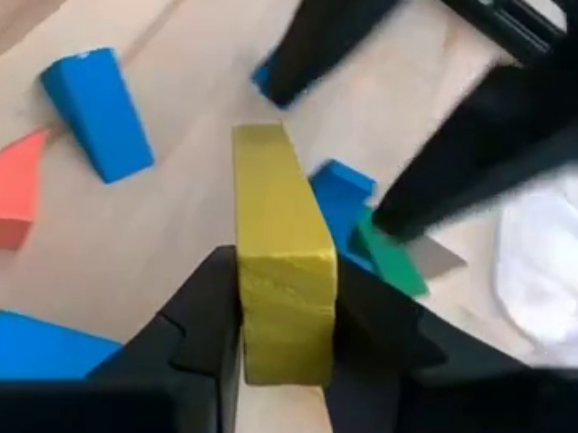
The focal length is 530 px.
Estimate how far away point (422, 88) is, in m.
0.402
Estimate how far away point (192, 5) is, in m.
0.331
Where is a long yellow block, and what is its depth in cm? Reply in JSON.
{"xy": [286, 247], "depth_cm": 7.9}
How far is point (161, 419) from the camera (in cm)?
3.7
